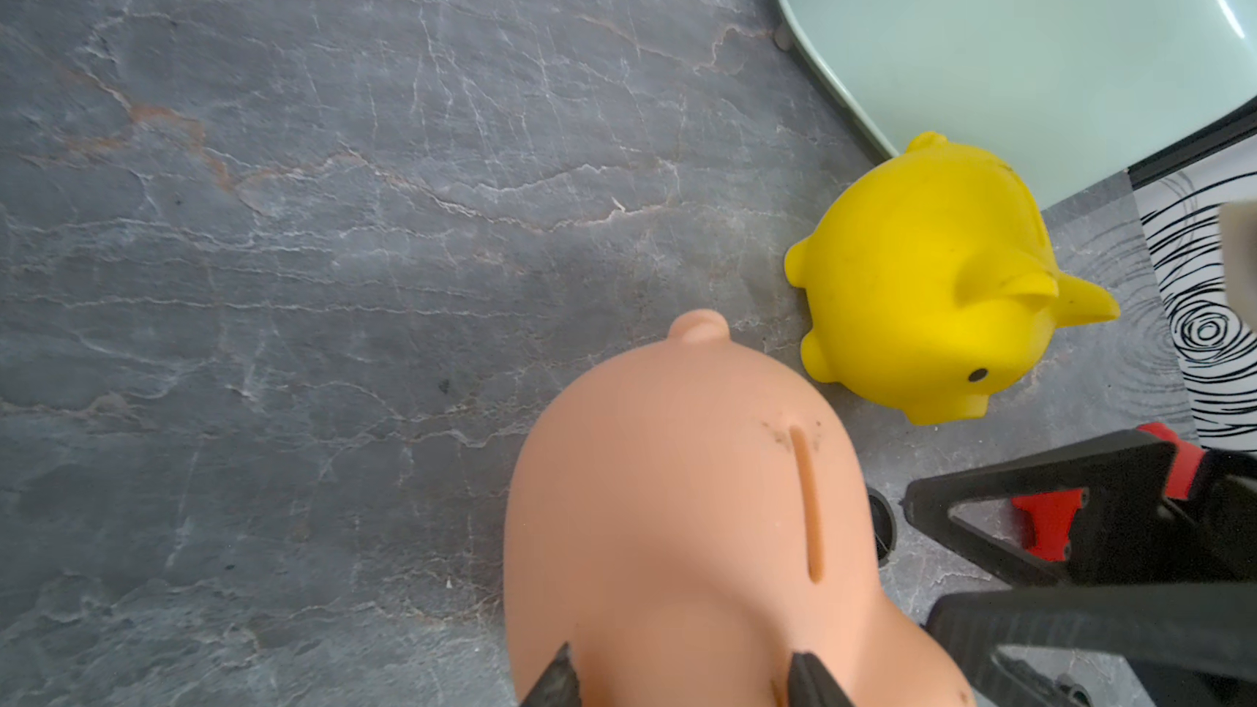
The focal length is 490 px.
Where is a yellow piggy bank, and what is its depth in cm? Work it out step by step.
Position in the image: (933, 290)
Edges: (847, 189), (1003, 389)
Span in pixels = √((1003 - 847)² + (389 - 189)²) = 254 px
Real span ≈ 10.9 cm
Depth = focal length × real span / span in pixels = 490 × 10.9 / 254 = 21.0 cm
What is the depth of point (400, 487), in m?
0.158
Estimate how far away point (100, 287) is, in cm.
13.3
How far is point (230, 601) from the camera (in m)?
0.133
